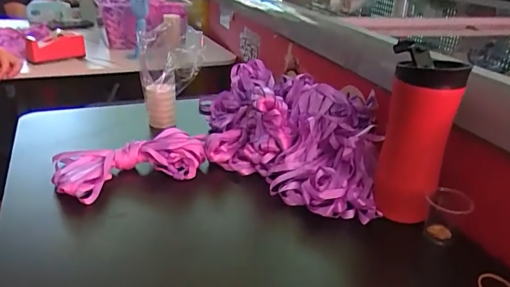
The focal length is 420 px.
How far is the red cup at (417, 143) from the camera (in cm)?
50.0
